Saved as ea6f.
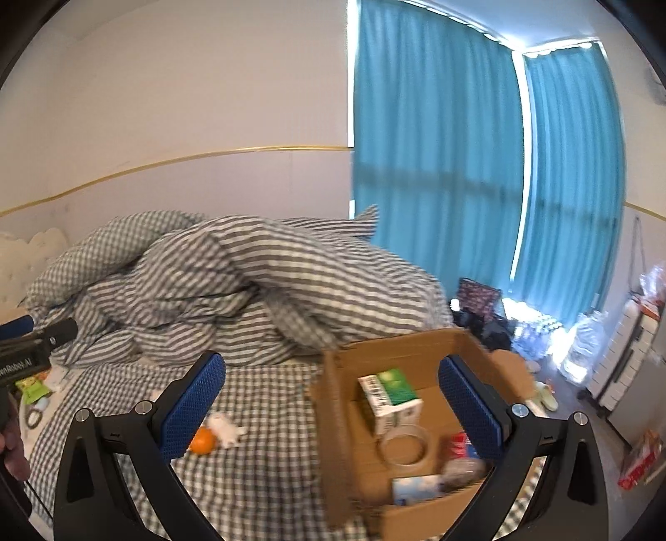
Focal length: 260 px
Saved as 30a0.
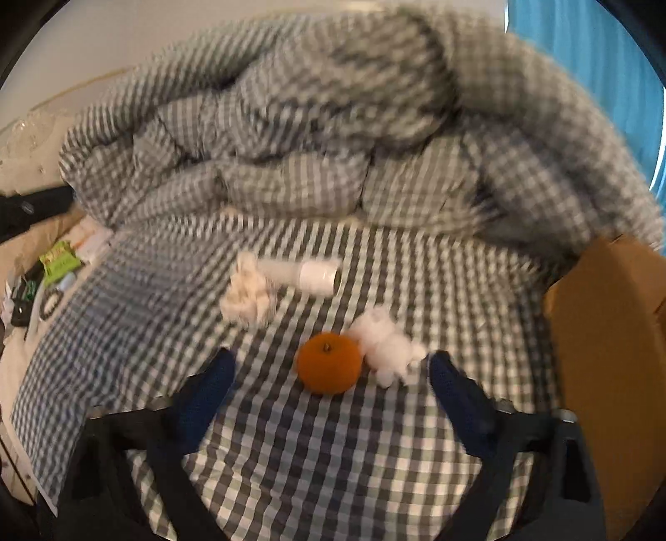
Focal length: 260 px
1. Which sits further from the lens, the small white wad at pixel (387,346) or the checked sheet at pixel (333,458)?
the small white wad
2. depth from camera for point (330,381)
19.6 cm
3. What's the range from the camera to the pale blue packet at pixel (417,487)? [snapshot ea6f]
26.5 cm
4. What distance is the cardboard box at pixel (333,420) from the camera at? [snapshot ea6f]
29.1 cm
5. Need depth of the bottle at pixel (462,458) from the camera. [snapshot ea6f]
27.1 cm
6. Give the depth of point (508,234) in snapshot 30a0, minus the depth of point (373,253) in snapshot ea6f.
-23.6 cm
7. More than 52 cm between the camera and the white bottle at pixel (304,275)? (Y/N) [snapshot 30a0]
N
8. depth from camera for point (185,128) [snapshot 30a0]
36.0 cm
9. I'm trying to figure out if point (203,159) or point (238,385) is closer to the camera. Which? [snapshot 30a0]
point (238,385)
